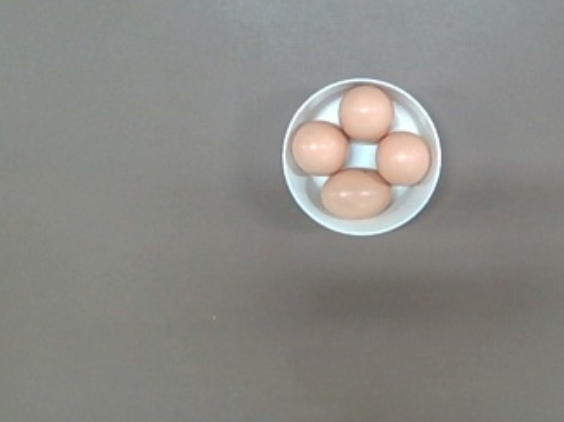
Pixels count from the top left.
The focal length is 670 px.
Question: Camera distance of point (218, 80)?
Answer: Looks like 55 cm.

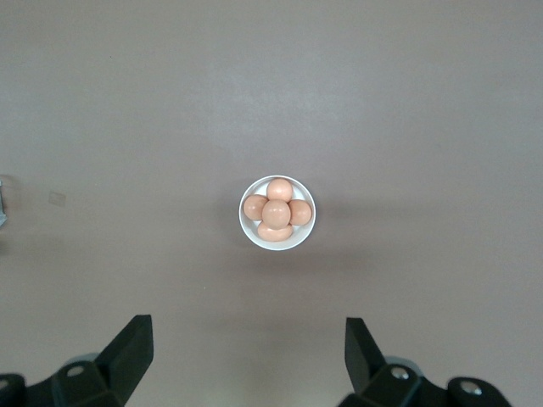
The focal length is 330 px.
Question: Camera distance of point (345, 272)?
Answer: Looks like 57 cm.

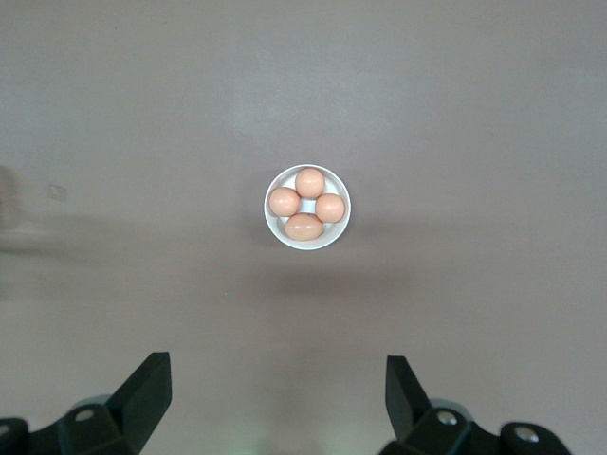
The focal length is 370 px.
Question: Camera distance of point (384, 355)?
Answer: Looks like 60 cm.

